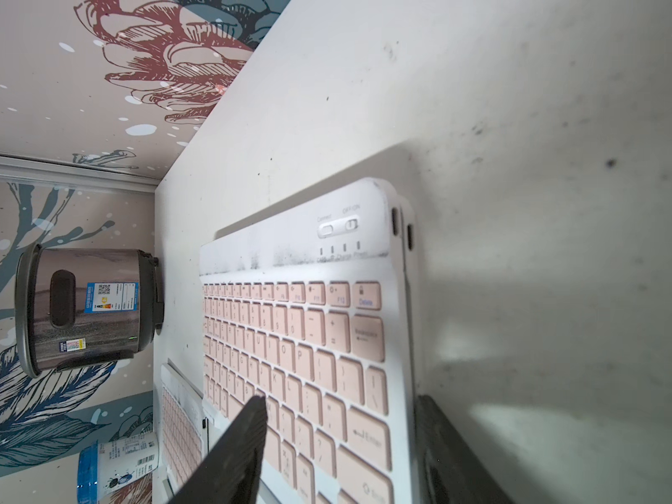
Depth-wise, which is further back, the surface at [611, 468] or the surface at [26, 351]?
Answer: the surface at [26, 351]
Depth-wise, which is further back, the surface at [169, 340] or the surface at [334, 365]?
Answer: the surface at [169, 340]
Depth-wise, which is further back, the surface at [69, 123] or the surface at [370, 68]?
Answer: the surface at [69, 123]
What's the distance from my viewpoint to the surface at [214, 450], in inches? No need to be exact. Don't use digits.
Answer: three inches
